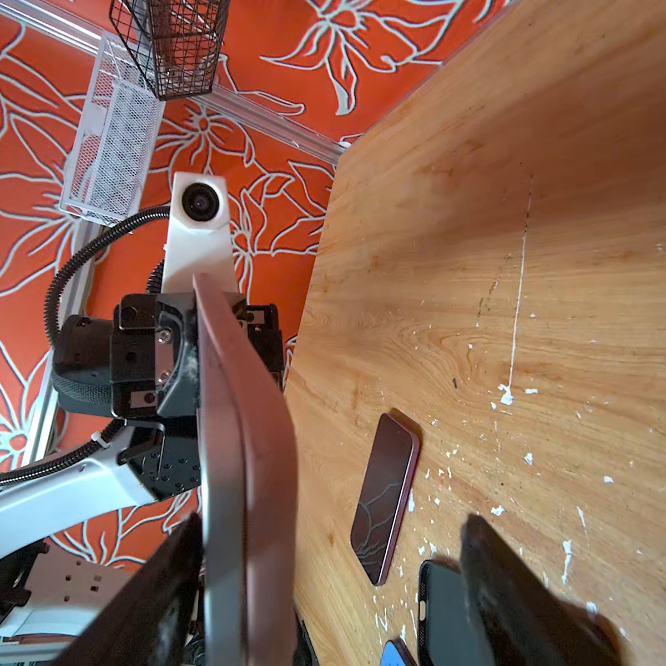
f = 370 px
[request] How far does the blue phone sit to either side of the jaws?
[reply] 0.057 m to the right
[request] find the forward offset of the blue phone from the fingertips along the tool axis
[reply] ~0.111 m
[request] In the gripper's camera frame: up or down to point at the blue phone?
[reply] down
